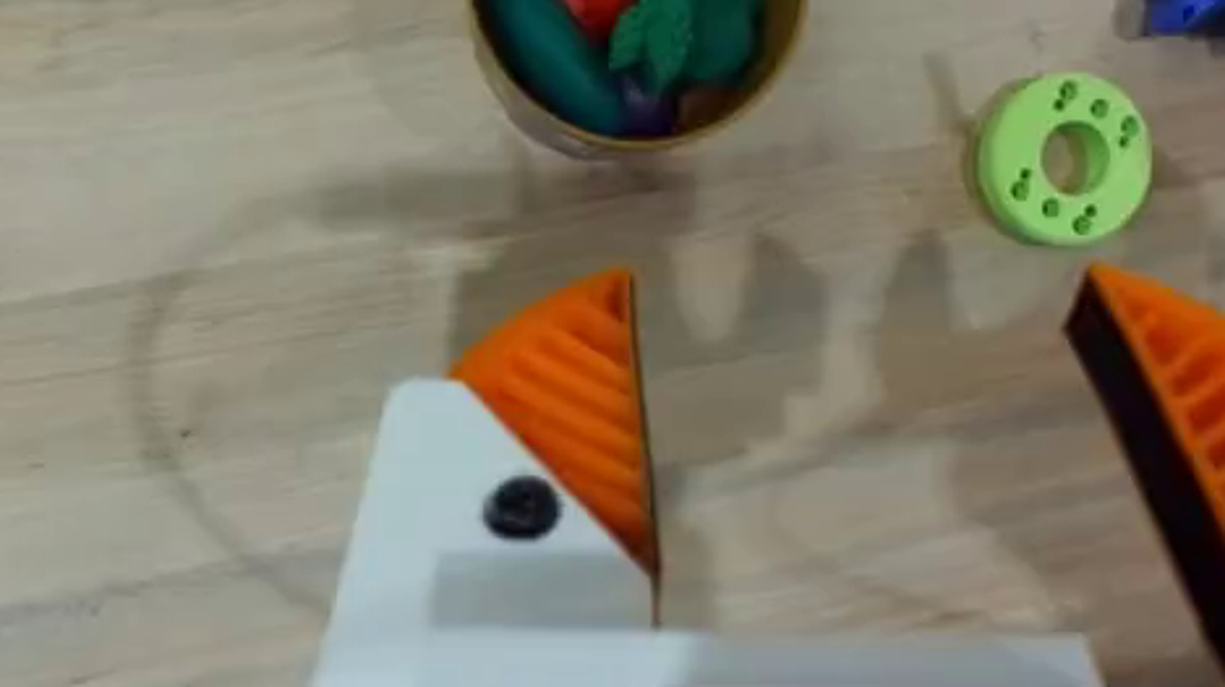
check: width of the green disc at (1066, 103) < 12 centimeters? Yep.
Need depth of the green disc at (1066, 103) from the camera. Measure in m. 0.473 meters.
